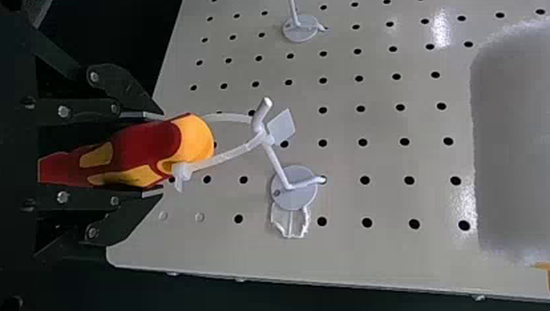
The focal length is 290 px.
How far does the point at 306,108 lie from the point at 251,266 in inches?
4.94

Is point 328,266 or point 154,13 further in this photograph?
point 154,13

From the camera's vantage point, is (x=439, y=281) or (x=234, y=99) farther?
(x=234, y=99)

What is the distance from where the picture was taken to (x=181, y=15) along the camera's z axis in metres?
0.311

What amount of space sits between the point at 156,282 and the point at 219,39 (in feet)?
0.727

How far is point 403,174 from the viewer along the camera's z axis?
0.645 feet

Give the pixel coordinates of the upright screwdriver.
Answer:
(142, 146)

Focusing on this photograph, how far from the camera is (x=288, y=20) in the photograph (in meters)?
0.272

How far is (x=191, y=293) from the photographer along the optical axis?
0.201m

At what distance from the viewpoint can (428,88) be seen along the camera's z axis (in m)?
0.219

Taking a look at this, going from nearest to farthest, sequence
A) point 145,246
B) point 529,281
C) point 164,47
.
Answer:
1. point 529,281
2. point 145,246
3. point 164,47

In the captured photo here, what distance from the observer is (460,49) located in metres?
0.228

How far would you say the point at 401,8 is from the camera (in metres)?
0.257

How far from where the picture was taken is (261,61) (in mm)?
261

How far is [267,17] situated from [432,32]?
151 millimetres

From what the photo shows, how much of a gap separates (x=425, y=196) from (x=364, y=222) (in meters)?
0.044

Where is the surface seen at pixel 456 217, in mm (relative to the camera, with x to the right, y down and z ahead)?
(114, 39, 179)

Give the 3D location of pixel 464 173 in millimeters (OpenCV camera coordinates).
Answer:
(126, 12, 189)
